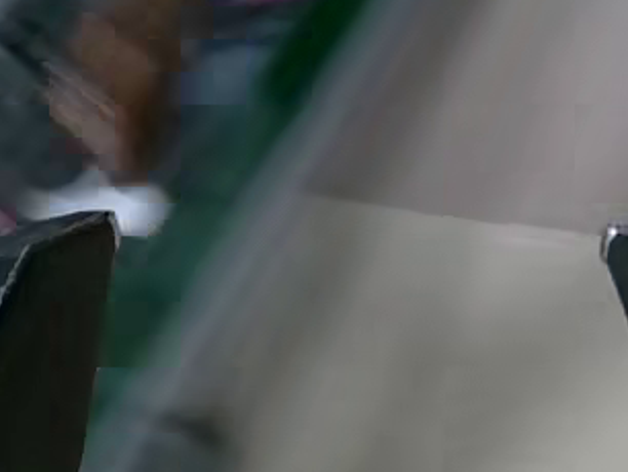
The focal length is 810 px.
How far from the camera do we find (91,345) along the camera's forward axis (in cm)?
9.1

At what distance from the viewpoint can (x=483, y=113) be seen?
1.454 ft

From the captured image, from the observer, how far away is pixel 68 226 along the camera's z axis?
0.089m

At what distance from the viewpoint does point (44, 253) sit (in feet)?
0.258
